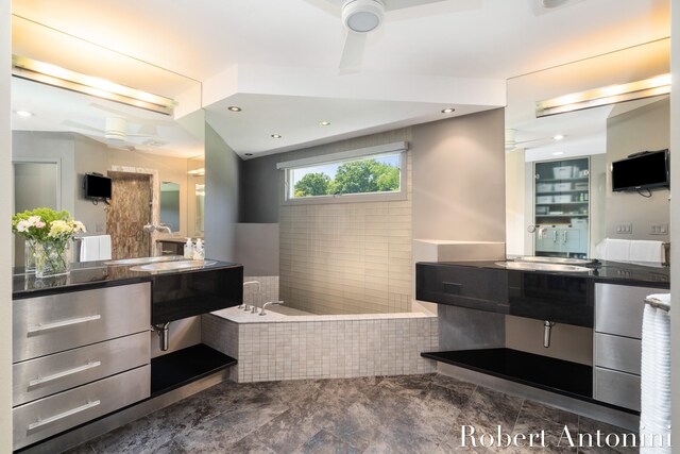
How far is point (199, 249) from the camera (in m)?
2.80
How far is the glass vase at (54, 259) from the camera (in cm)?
186.6
